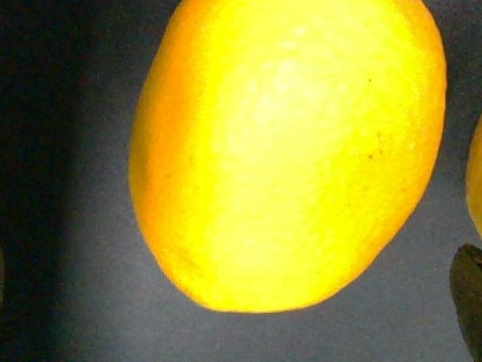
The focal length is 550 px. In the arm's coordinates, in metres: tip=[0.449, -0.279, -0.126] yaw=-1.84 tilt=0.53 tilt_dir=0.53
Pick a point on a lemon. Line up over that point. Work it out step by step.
Lemon: at (291, 119)
Spot straight below the gripper: (226, 258)
Gap right in the image: about 0.011 m
Gap up in the image: about 0.027 m
Image right, in the arm's axes = (cos(yaw), sin(yaw)) = (cos(-1.84), sin(-1.84)) = (-0.266, -0.964)
Image up, in the arm's axes = (-sin(yaw), cos(yaw)) = (0.964, -0.266)
Move = gap right * image right + gap up * image up = 0.011 * (-0.266, -0.964) + 0.027 * (0.964, -0.266) = (0.023, -0.018) m
New position = tip + move = (0.449, -0.279) + (0.023, -0.018) = (0.472, -0.297) m
Distance to move = sqrt(0.023^2 + (-0.018)^2) = 0.029 m
Lined up already (within 0.02 m)? 0.029 >= 0.02, so no
